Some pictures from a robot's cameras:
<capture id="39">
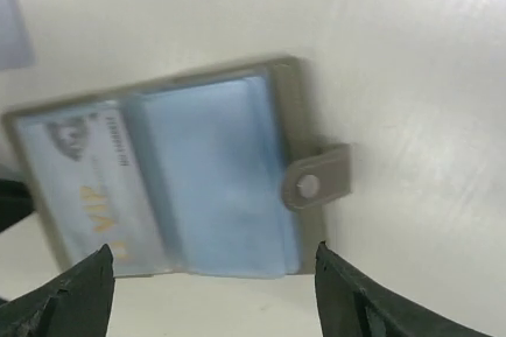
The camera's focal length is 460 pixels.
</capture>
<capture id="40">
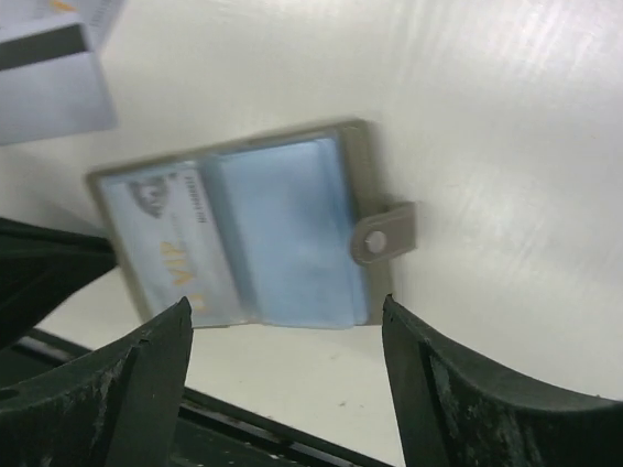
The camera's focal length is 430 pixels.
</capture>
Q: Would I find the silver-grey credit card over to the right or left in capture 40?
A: Left.
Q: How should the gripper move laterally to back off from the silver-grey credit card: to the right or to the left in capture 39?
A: Right.
